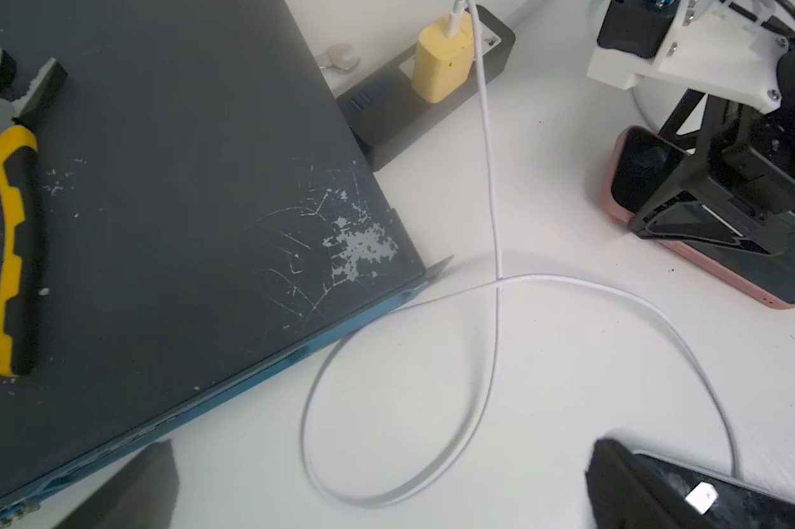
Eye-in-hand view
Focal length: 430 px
Q1. How far away is the phone @ (769, 277) from the hand's fingertips?
A1. approx. 33.4cm

